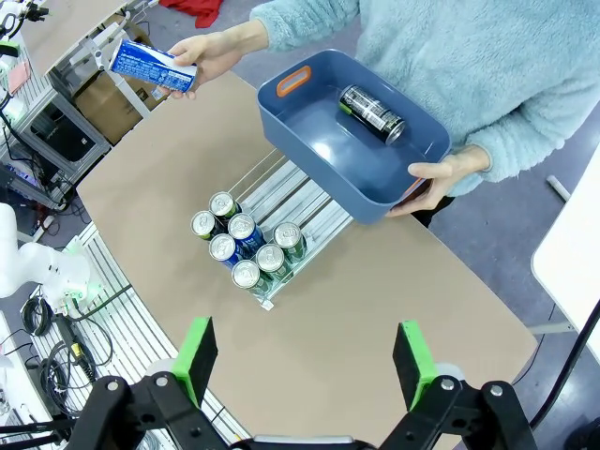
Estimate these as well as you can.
* **more distant: the surface at (506,204) or the surface at (335,415):** the surface at (506,204)
* **more distant: the surface at (337,335) or the surface at (97,366):** the surface at (97,366)
* **more distant: the surface at (83,349) or the surface at (362,374):** the surface at (83,349)
* **the surface at (121,34) depth value:** 181.0 cm
* **real distance the surface at (97,366) to the surface at (337,335):** 73.4 cm
